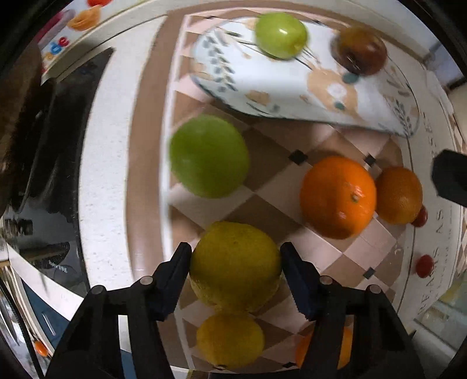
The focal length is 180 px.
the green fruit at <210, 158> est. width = 5.1 centimeters
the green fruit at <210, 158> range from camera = 10.2 centimeters
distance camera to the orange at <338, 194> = 9.7 centimeters
